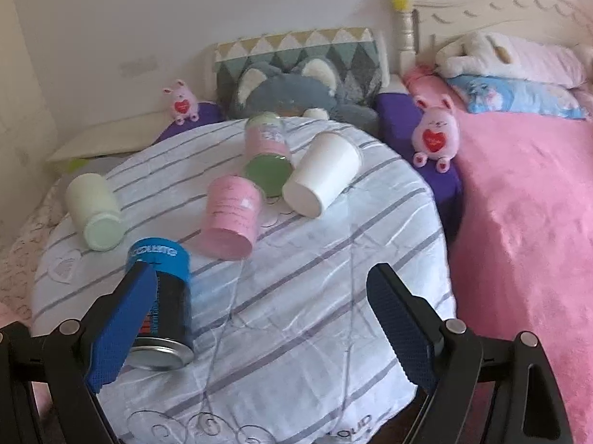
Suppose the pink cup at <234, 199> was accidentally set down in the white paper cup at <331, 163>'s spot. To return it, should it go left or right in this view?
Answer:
Left.
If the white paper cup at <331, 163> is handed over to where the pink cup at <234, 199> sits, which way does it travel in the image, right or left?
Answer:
Left.
